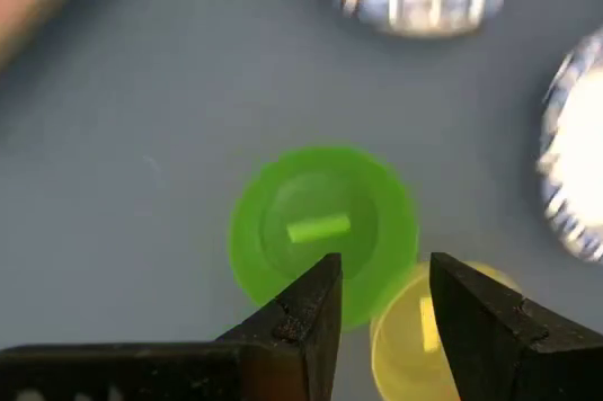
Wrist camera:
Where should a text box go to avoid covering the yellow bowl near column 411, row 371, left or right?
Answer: left
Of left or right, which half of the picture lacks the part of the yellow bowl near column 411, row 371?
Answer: left
